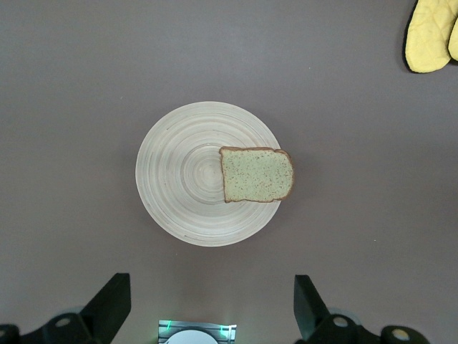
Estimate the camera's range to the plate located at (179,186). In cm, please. Roughly 58.3 cm from the viewpoint.
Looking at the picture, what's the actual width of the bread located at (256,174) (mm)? About 140 mm across.
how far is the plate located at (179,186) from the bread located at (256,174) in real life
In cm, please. Best guess: 16.5 cm.
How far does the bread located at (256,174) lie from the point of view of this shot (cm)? Approximately 54.2 cm.
